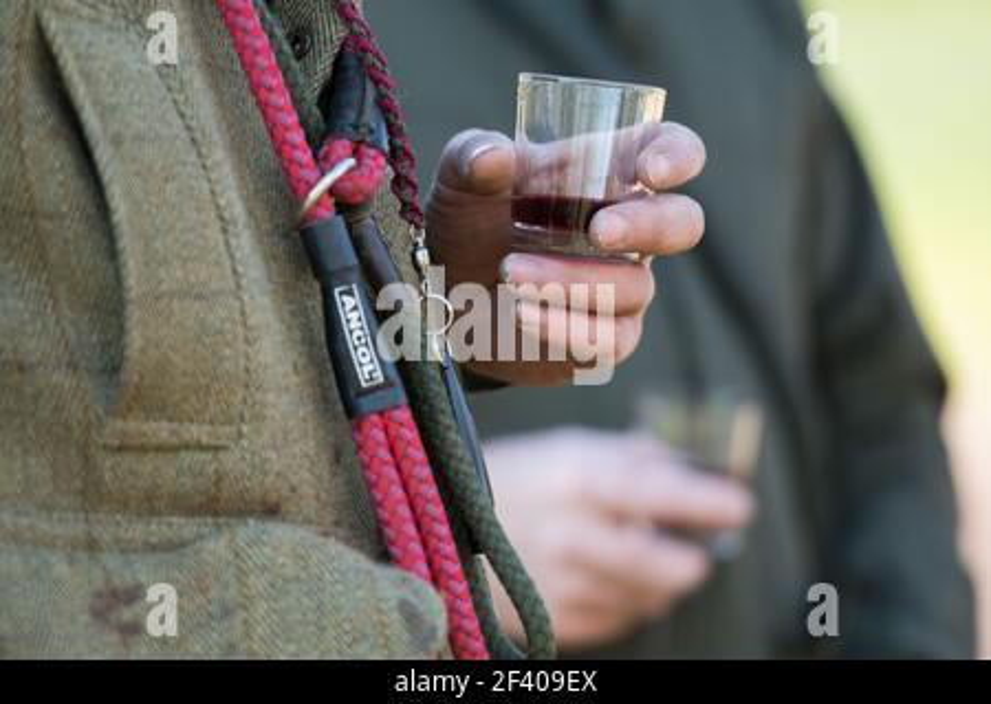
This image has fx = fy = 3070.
**What's the distance from my viewpoint to the clear drinking glass seen at column 575, row 157?**
101.0 cm from the camera.

**How much distance separates the camera from the point at column 120, row 295?**
I'd estimate 87.2 cm.

**Given 50 cm, is the point at column 646, row 218 nearer the camera than that?**
no

**What's the depth to the point at column 47, row 493?**
Looks like 87.6 cm.

**The point at column 404, row 531 — depth?**
Close to 91.2 cm.

**Work out how far the clear drinking glass seen at column 575, row 157 is from the point at column 404, row 531.**
Roughly 16.2 cm.

**In three-dimensional space, how far apart are the point at column 646, row 218 and the point at column 47, row 493?**
They're about 23.2 cm apart.

